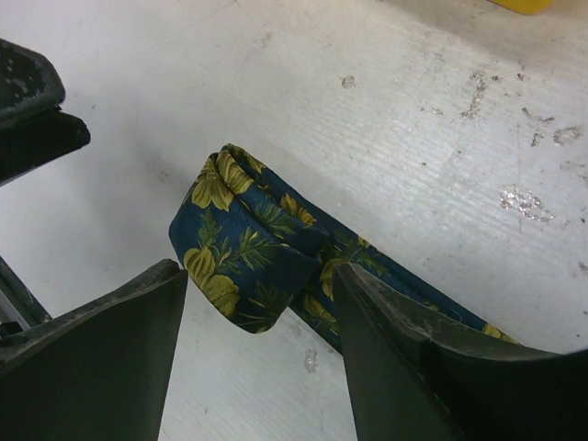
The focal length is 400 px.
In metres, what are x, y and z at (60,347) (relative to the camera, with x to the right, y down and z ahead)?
(-0.040, 0.022, 0.065)

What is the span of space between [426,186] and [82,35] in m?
0.27

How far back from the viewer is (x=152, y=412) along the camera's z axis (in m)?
0.11

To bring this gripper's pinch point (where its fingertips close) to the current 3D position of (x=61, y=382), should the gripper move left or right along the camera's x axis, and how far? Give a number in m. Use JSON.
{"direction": "left", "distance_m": 0.021}

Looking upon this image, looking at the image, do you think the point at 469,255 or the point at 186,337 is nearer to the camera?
the point at 469,255

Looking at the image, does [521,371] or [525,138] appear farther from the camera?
[525,138]

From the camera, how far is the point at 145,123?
259mm

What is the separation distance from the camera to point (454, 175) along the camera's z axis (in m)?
0.19

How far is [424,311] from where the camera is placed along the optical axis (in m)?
0.10

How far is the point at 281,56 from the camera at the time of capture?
22.5cm

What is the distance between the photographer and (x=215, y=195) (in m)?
0.17

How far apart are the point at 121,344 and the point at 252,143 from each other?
0.533ft

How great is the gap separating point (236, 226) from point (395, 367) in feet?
0.32

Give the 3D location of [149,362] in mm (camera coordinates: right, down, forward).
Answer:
(-38, 38, 103)

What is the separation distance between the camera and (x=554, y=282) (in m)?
0.17

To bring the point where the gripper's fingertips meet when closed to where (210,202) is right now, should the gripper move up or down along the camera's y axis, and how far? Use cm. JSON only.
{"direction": "up", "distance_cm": 2.6}

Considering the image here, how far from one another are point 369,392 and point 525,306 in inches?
4.18

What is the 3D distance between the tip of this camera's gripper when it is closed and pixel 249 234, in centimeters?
1.9

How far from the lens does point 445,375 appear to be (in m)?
0.06

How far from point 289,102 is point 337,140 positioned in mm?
36

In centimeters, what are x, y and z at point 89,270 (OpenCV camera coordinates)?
(-14.4, 3.5, 27.0)

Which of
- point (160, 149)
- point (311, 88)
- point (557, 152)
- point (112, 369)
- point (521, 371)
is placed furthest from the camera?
point (160, 149)

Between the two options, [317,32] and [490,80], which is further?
[317,32]

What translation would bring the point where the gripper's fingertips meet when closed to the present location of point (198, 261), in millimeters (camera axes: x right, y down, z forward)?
(-29, 0, 27)

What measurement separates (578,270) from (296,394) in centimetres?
14.0

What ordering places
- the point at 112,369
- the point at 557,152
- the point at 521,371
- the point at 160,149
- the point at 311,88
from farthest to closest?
the point at 160,149
the point at 311,88
the point at 557,152
the point at 112,369
the point at 521,371

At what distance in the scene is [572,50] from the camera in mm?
174
